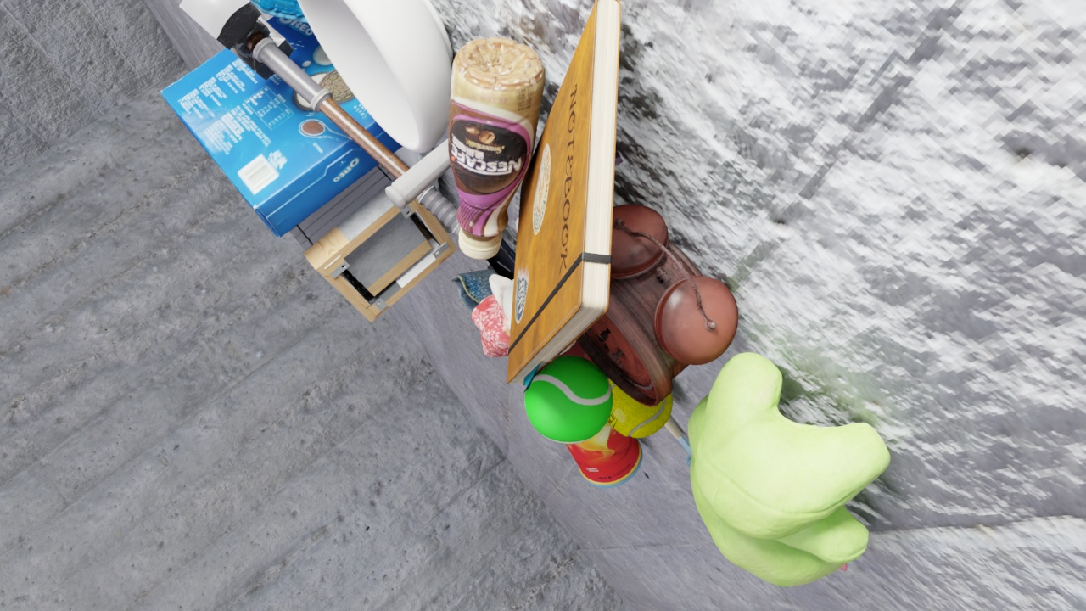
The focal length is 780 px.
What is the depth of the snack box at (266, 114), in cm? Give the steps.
Edges: (222, 50), (335, 197)
Physical size ≈ 20.0 cm
Size in pixels = √((335 - 222)² + (197 - 50)²) = 185 px
Depth = focal length × physical size / size in pixels = 780 × 20.0 / 185 = 84.3 cm
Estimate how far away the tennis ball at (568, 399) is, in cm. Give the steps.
Edges: (524, 398), (612, 398)
Physical size ≈ 6.5 cm
Size in pixels = 612 - 524 = 88 px
Depth = focal length × physical size / size in pixels = 780 × 6.5 / 88 = 57.6 cm
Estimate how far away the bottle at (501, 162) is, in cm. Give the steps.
Edges: (500, 37), (487, 259)
Physical size ≈ 15.6 cm
Size in pixels = √((500 - 487)² + (259 - 37)²) = 222 px
Depth = focal length × physical size / size in pixels = 780 × 15.6 / 222 = 54.8 cm
